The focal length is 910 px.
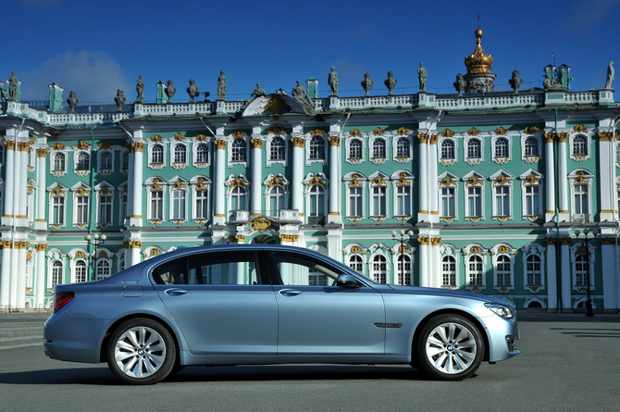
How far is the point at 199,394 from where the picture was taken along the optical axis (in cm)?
985

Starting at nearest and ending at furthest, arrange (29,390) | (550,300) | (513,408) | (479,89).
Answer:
1. (513,408)
2. (29,390)
3. (550,300)
4. (479,89)

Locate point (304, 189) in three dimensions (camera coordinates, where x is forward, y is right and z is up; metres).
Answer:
(55.72, -0.31, 1.02)

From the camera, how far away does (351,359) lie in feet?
36.1

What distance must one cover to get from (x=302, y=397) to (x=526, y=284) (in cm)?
4554

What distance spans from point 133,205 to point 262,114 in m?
9.88

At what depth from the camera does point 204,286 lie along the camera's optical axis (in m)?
11.1

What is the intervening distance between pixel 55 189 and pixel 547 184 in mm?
31047

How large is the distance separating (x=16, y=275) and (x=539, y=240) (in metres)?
31.9

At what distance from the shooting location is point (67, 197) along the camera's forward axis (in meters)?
59.6

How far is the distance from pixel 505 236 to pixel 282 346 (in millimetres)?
44602

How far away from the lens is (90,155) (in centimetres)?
5981

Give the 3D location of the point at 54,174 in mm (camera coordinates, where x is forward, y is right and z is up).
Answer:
(59844, -16747, 2059)

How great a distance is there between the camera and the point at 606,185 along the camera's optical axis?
173 feet

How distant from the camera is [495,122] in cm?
5475

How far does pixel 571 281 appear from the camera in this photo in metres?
52.6

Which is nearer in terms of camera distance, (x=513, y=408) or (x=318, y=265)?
(x=513, y=408)

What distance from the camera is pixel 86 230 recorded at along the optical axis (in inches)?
2325

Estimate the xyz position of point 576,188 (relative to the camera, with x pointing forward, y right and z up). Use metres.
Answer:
(53.41, 15.54, 1.03)

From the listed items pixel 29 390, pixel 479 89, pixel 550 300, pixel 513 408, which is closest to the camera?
pixel 513 408

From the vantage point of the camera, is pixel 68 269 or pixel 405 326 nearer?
pixel 405 326

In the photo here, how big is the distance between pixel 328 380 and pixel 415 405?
91.9 inches

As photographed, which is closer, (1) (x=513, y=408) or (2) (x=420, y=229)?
(1) (x=513, y=408)
